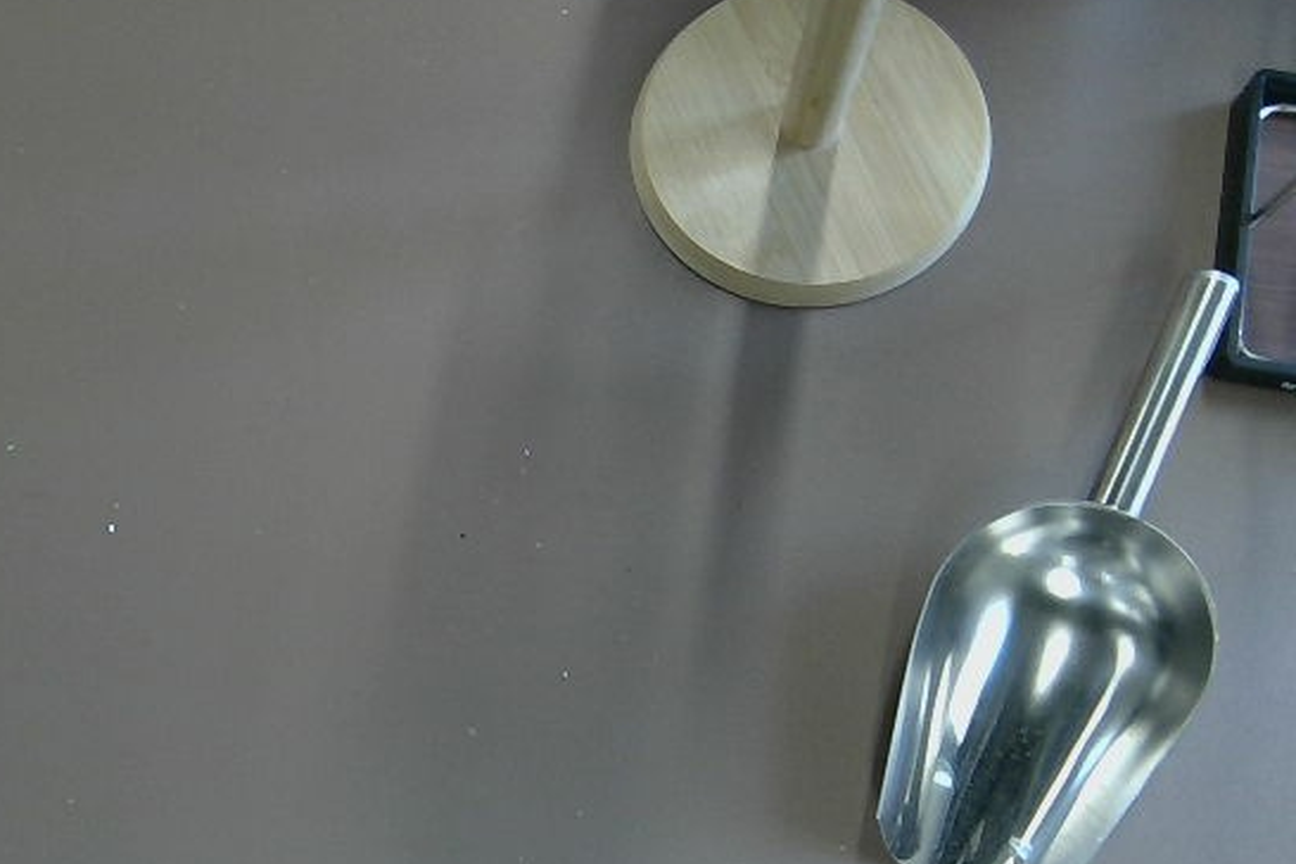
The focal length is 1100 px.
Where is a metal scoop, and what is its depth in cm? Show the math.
Pixel: (1066, 634)
Endpoints: (994, 523), (1209, 666)
Size in the image = √((1209 − 994)² + (666 − 523)²) = 258 px
Actual size ≈ 8.5 cm
Depth = focal length × actual size / size in the image = 1100 × 8.5 / 258 = 36.2 cm
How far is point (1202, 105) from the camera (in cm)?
46.4
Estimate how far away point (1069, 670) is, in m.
0.395
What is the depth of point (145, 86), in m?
0.510
